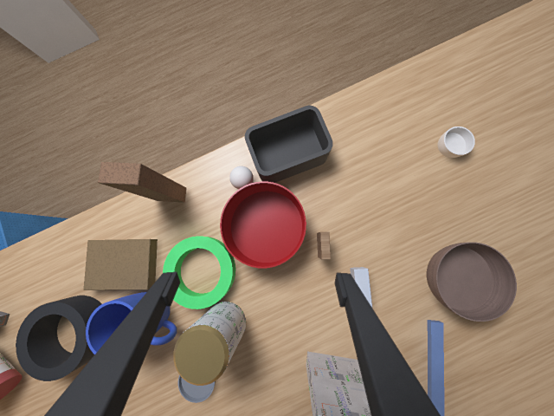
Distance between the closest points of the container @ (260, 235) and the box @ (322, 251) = 2.2 cm
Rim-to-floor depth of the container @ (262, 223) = 5.8 cm
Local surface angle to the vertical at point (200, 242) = 90°
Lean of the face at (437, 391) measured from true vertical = 90°
